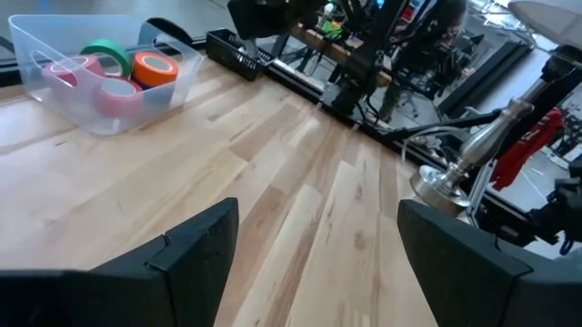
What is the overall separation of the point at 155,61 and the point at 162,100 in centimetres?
8.5

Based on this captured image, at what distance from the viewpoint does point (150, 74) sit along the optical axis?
0.422 m

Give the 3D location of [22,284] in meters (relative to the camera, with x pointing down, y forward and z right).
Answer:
(0.014, 0.034, -0.032)

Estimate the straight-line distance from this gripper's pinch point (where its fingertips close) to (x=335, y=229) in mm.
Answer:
326

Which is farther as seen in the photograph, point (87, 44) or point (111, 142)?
point (87, 44)

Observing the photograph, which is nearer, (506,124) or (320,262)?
(320,262)

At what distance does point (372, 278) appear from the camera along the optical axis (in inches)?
14.97

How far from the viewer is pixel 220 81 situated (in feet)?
2.064

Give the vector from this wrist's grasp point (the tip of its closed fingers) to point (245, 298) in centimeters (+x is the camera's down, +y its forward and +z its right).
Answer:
(10.8, 17.2, -5.6)

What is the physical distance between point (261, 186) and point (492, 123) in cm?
49.8

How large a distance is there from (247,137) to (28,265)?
13.19 inches

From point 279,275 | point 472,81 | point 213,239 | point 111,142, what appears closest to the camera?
point 213,239

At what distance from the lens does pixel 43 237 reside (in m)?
0.242

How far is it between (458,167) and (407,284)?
34.1cm

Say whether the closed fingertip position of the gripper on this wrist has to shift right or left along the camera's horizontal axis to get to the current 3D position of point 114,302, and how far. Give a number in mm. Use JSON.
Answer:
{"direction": "left", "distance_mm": 37}

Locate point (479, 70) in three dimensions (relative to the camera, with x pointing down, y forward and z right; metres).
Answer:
(-1.321, 4.016, 2.572)

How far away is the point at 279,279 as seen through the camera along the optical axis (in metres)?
0.315

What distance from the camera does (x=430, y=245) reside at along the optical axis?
0.281ft

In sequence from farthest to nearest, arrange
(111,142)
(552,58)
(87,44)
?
(552,58), (87,44), (111,142)

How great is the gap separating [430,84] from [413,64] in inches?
7.83

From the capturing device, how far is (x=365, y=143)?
0.737 metres

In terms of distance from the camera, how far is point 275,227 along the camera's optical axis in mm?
372

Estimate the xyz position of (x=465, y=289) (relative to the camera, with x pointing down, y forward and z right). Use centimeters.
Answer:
(3.0, 7.1, 4.2)

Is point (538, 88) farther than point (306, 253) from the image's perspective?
Yes

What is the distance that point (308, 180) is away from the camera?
0.489 metres

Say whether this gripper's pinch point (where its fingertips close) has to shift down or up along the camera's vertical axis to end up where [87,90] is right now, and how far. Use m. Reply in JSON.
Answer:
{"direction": "up", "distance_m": 0.102}

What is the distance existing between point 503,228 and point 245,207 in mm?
709
